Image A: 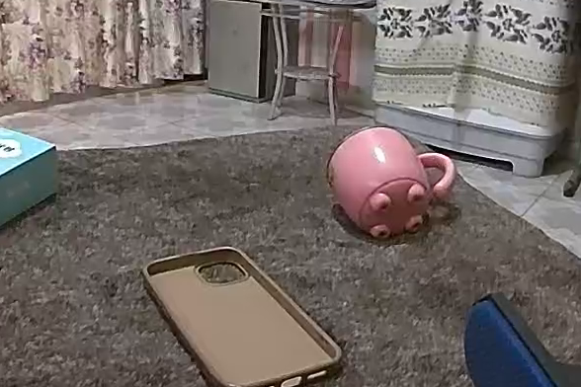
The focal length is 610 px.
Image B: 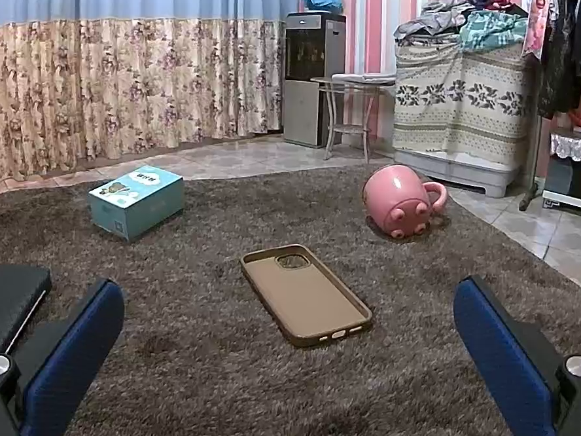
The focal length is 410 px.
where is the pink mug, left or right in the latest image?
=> Right
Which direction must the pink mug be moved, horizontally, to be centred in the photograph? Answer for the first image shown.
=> Left
